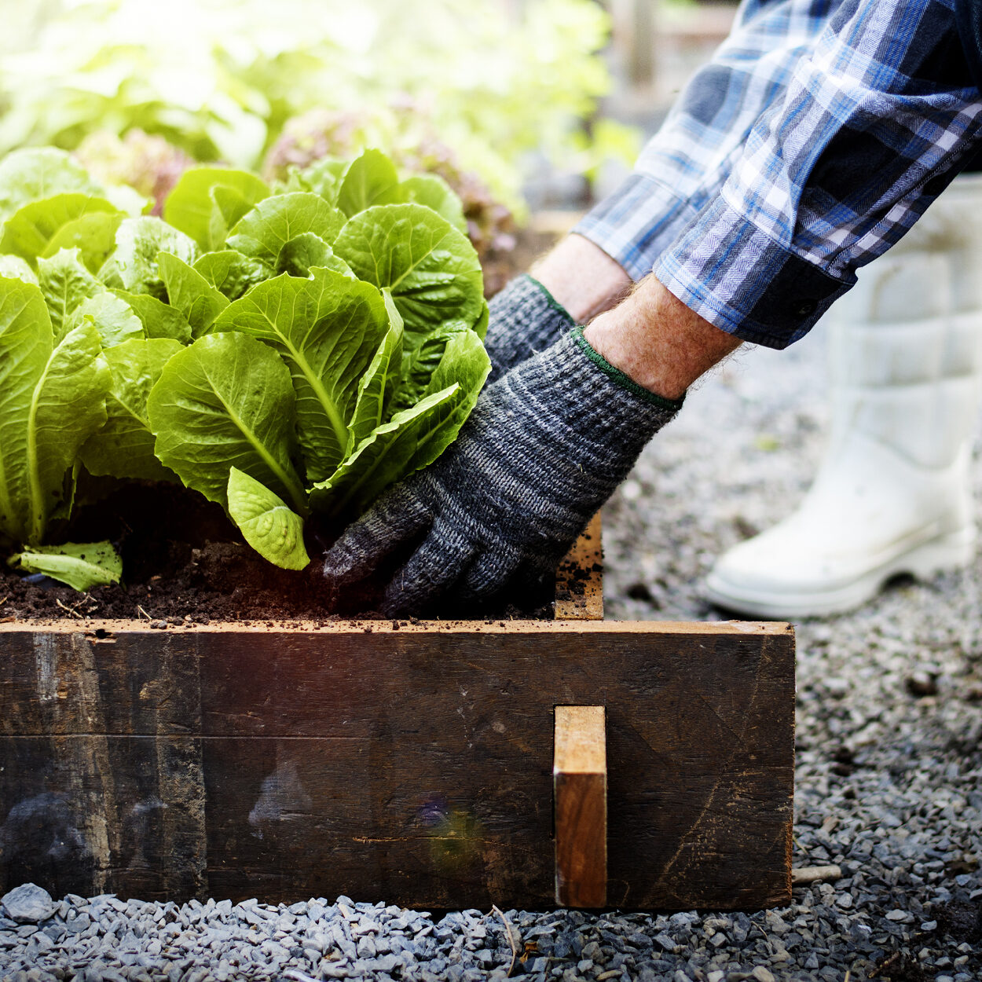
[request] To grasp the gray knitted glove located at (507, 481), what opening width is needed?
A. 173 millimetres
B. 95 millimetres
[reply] B
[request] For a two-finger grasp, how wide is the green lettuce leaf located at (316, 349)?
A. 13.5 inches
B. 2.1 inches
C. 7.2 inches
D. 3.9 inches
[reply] D
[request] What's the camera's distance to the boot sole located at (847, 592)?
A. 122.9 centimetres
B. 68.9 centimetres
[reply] A
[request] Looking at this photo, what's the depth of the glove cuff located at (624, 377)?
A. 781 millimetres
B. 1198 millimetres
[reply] A
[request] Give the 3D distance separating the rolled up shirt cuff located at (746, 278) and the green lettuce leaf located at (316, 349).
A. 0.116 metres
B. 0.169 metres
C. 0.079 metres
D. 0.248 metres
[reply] D
